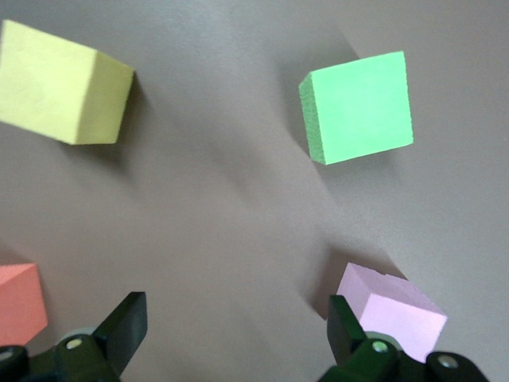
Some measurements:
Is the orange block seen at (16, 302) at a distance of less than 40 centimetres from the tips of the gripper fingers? yes
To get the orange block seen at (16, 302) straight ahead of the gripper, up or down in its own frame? down
